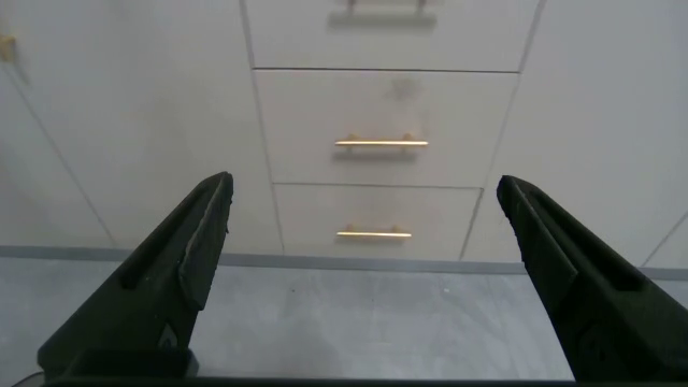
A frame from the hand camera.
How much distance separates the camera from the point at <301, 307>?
Approx. 0.787 meters.
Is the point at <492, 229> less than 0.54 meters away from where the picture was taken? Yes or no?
No.
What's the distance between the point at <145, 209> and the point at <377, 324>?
Approx. 0.580 meters.
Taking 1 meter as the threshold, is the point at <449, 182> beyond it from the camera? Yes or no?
No.
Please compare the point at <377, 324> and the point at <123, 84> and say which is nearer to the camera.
The point at <123, 84>.
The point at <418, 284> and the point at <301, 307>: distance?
Approx. 0.285 meters.
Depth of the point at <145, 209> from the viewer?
Approx. 0.796 meters.
